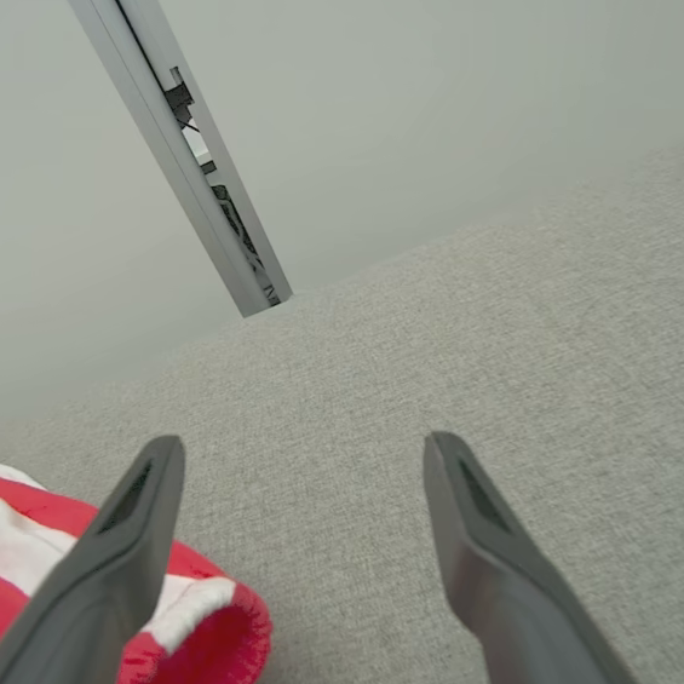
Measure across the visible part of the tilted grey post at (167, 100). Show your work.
Real span ≈ 6.7 cm
Opposite edges: (133, 119), (196, 85)
Span in the image = √((196 - 133)² + (119 - 85)²) = 72 px
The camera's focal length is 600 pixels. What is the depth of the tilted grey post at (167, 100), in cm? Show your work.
Depth = focal length · real span / span in the image = 600 · 6.7 / 72 = 55.8 cm
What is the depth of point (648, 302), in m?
0.238
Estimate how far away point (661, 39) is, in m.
0.537
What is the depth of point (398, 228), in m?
0.622
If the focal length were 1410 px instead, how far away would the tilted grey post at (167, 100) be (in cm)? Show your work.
Depth = focal length · real span / span in the image = 1410 · 6.7 / 72 = 131.2 cm
